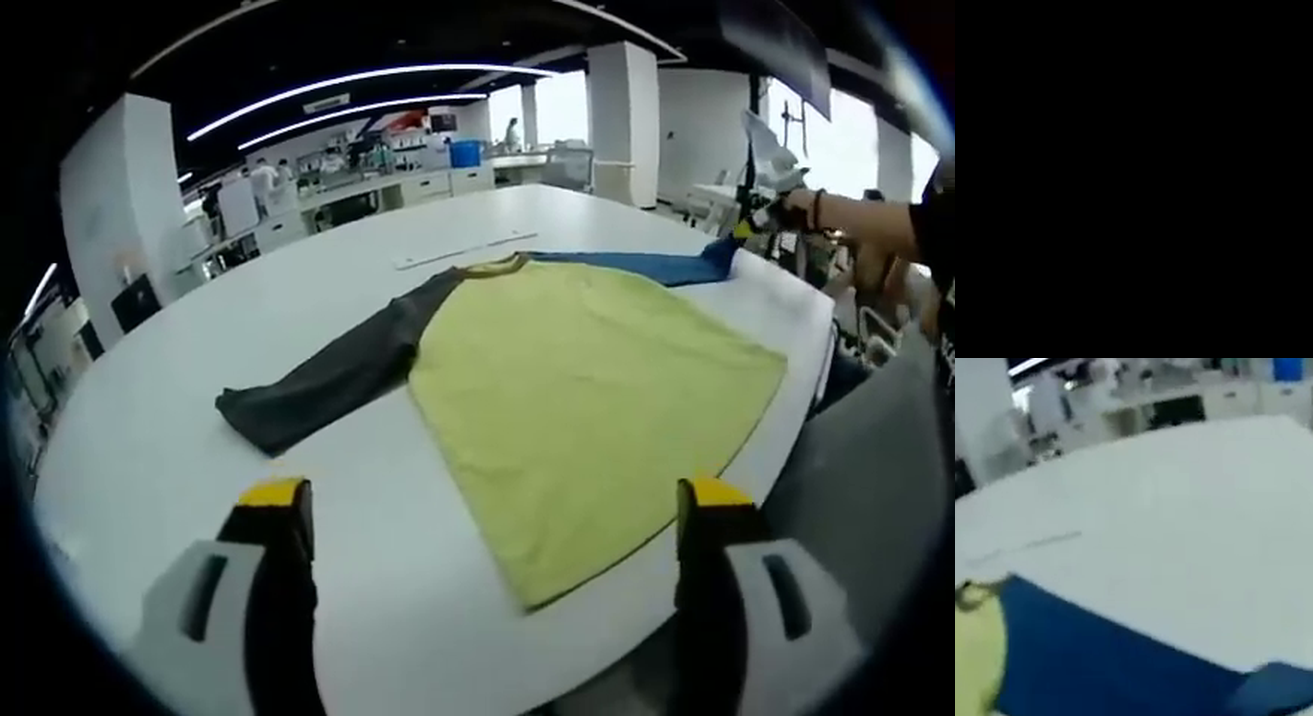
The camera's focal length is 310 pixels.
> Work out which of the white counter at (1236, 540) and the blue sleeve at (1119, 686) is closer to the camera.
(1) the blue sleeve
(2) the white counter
(1)
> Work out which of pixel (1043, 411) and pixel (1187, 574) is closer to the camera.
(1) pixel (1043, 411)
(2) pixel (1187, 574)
(2)
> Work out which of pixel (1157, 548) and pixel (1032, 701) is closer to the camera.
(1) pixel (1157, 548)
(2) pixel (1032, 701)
(2)
